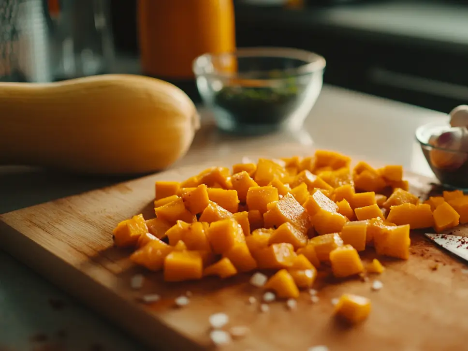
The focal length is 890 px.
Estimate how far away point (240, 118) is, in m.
0.883
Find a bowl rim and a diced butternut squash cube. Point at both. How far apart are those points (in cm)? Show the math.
Bowl rim: at (264, 52), depth ≈ 97.7 cm
Diced butternut squash cube: at (411, 215), depth ≈ 65.7 cm
Difference in the image plane ≈ 20.8 cm
Depth difference = 97.7 − 65.7 = 32.0 cm
Distance = √(difference in the image plane² + depth difference²) = √(20.8² + 32.0²) = 38.2 cm
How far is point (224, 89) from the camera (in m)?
0.860
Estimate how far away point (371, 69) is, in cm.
127.6
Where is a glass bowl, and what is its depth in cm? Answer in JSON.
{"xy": [259, 87], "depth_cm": 86.3}
